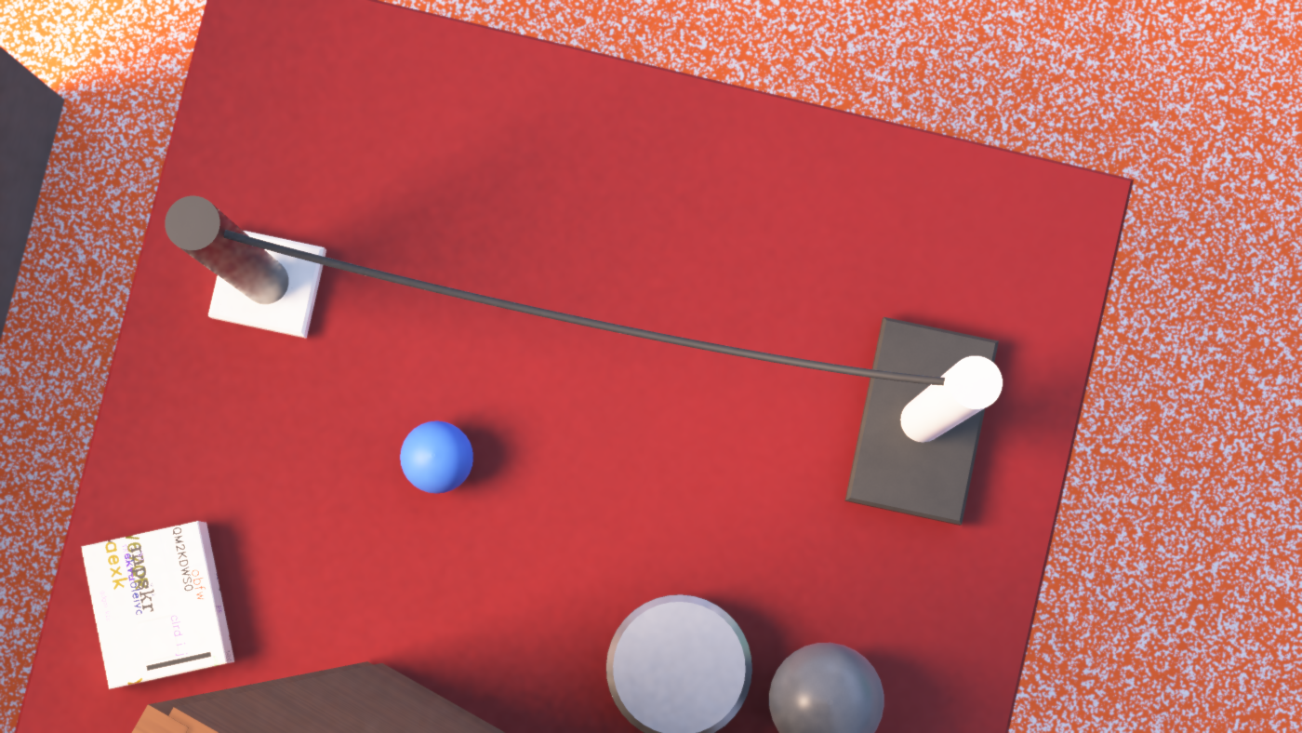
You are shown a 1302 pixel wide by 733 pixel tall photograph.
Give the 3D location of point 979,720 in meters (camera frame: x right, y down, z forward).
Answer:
(0.195, 0.210, 1.506)

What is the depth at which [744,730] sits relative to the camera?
1507mm

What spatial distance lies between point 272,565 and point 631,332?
303 mm

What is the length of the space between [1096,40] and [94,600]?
4.093ft

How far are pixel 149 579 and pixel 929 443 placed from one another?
1.531ft

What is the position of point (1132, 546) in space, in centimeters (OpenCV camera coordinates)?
(44.4, 16.6, 234.2)

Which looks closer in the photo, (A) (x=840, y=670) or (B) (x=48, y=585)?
(A) (x=840, y=670)

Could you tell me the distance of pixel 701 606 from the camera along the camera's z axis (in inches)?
58.21

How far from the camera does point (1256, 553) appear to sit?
2.341 m

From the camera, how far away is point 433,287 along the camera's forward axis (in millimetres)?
1347

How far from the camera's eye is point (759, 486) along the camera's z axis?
152.0 cm

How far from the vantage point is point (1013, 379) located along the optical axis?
1.525 meters

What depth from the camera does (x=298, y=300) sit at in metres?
1.517

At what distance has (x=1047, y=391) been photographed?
1.524 meters

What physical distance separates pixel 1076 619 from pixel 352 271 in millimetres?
1175

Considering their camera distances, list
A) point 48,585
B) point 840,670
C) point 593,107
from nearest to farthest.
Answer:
1. point 840,670
2. point 593,107
3. point 48,585

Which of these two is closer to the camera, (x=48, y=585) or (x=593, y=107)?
(x=593, y=107)

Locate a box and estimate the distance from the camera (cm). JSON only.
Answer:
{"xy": [157, 604], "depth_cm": 148.8}
